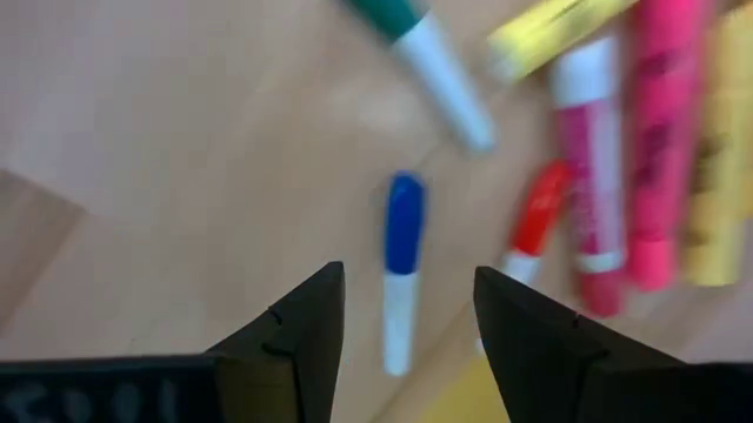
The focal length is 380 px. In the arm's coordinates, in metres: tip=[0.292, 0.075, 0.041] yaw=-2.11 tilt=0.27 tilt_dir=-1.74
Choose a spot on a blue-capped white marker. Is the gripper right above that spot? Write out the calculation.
Blue-capped white marker: pixel (400, 276)
Going straight down, the gripper lands at: (385, 245)
Error right in the picture ≈ 0.005 m
Error up in the picture ≈ -0.013 m
Picture right, in the arm's axes = (cos(yaw), sin(yaw)) = (cos(-2.11), sin(-2.11)) = (-0.513, -0.858)
Picture up, in the arm's axes = (-sin(yaw), cos(yaw)) = (0.858, -0.513)
Move = error right × picture right + error up × picture up = 0.005 × (-0.513, -0.858) + (-0.013) × (0.858, -0.513) = (-0.014, 0.002) m
Goal = tip + move = (0.292, 0.075) + (-0.014, 0.002) = (0.278, 0.077) m
Distance to move = √((-0.014)² + 0.002²) = 0.014 m
Lined up (within 0.02 m)? 0.014 < 0.02, so yes
